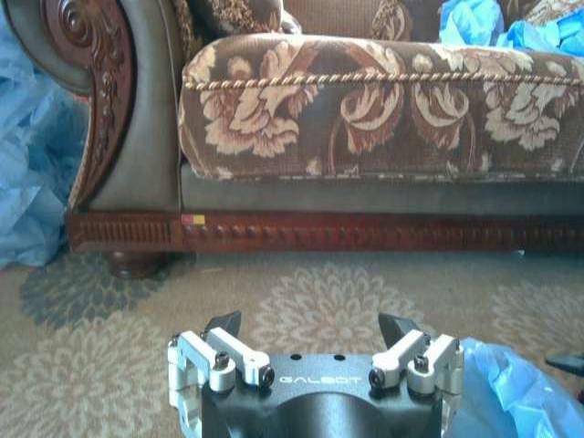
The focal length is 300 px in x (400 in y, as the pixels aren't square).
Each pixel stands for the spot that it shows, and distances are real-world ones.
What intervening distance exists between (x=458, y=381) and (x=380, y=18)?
1280 mm

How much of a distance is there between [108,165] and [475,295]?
991 mm

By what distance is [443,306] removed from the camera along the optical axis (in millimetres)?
807

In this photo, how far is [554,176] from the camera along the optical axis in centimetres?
70.5

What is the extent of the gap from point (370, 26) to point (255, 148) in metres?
0.888

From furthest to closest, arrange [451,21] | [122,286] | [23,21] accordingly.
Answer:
[451,21] > [122,286] > [23,21]

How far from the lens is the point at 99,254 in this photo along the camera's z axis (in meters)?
0.865

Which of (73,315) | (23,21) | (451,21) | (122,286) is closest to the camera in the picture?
(23,21)

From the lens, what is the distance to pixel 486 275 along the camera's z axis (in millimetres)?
919

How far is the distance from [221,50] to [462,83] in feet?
1.673

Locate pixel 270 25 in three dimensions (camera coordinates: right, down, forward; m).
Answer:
(-0.063, -0.362, 0.728)

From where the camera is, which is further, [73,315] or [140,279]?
[140,279]

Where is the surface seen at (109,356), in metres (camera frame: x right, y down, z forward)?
(-0.393, 0.212, 0.619)

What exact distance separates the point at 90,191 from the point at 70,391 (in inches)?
12.67

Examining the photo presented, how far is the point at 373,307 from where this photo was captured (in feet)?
2.582

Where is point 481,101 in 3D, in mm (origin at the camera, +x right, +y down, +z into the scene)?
(403, -196, 642)

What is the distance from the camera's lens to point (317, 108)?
0.605 m

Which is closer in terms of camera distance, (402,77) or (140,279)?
(402,77)

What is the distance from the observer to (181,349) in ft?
0.481

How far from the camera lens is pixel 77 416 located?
1.725 ft

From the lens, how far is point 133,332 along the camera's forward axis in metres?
0.669

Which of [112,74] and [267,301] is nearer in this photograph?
[112,74]

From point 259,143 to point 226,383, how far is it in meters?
0.515
